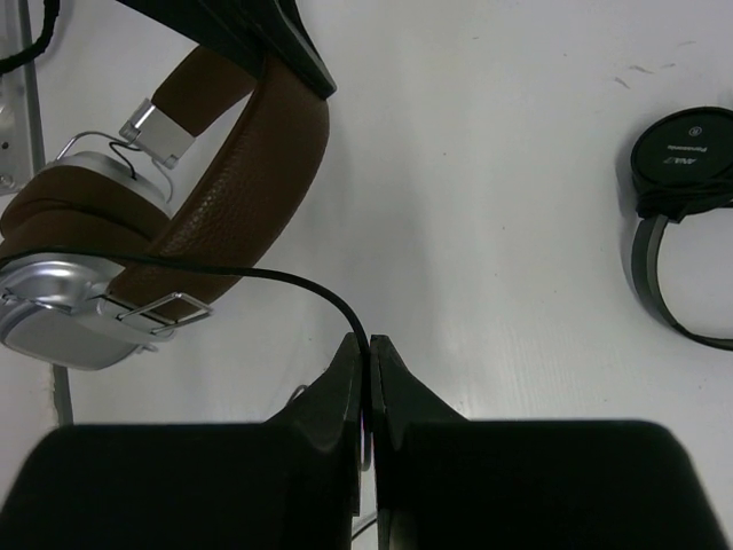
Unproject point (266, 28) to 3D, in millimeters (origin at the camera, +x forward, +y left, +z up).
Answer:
(151, 37, 85)

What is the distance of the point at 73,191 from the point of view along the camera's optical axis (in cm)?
21.1

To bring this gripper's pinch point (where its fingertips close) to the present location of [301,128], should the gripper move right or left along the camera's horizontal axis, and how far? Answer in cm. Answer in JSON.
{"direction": "left", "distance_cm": 2.3}

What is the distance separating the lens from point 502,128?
342 mm

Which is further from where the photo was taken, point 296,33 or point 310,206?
point 310,206

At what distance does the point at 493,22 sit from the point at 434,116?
0.291 ft

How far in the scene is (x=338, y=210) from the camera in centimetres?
34.6

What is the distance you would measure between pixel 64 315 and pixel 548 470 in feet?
0.676

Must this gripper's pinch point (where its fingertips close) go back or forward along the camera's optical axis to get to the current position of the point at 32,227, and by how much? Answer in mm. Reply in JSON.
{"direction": "forward", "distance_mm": 48}

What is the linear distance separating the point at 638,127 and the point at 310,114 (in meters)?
0.281

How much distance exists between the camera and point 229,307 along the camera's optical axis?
34.6 cm

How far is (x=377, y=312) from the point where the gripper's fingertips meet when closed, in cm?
18.8

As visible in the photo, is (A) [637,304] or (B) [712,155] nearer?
(B) [712,155]

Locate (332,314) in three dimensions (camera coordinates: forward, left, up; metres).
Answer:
(0.339, 0.032, -0.025)

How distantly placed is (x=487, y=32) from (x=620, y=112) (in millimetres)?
119

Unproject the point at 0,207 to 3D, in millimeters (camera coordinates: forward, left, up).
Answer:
(362, 304, 59)

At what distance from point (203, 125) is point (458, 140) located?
186 millimetres

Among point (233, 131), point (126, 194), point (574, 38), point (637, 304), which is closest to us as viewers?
point (233, 131)

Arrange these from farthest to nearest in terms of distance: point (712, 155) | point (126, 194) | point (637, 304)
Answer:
point (637, 304) → point (712, 155) → point (126, 194)

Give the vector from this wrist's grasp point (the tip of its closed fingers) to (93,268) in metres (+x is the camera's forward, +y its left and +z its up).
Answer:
(0.034, 0.112, 0.026)

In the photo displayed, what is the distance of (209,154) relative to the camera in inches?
14.12

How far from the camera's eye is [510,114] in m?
0.342

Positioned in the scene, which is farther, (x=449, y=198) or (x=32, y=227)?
(x=449, y=198)

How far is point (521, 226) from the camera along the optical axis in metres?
0.334

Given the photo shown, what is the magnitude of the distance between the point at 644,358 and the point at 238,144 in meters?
0.309

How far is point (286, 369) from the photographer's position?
339mm

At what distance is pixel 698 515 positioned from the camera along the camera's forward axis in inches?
1.19
